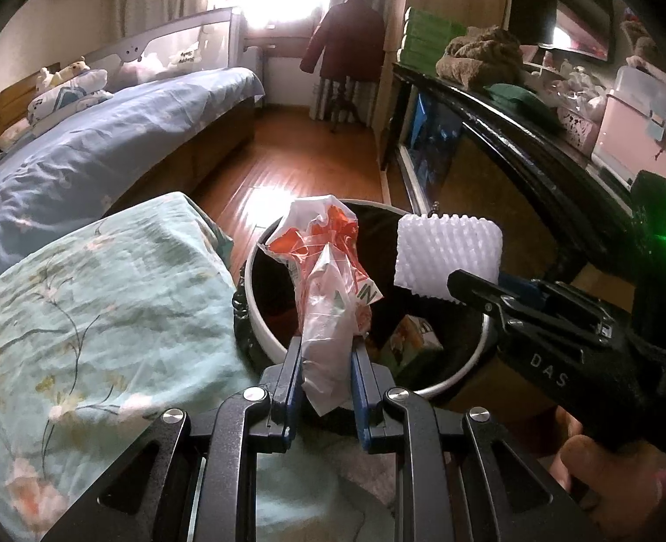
<question>What's the straight distance from the round white-rimmed trash bin at x=267, y=333 over to the black cabinet at x=511, y=120 in cm?</question>
<answer>37.1 cm</answer>
<question>How far away from the viewer does the round white-rimmed trash bin at x=267, y=333 sit in cm?</question>
<answer>15.6 cm</answer>
<question>Depth to the black cabinet at x=511, y=120, please. Give it in cm.</question>
<answer>25.2 cm</answer>
<question>If you measured straight from the floral teal blanket at x=96, y=302 to point x=142, y=215 with a ruler, what would you get in cm?</question>
<answer>13.2 cm</answer>
<question>what is the distance from camera to the floral teal blanket at x=96, y=302 minus the distance to point x=309, y=366
Give it in cm.</question>
<answer>7.8 cm</answer>
<question>How far from the camera would you say point x=319, y=467 is in cm?</question>
<answer>13.8 cm</answer>
<question>Which object has the greater depth, point x=336, y=155 or point x=142, y=215?</question>
<answer>Point x=336, y=155</answer>
<question>From the camera, how far is point x=397, y=164 in cm?</question>
<answer>95.8 cm</answer>
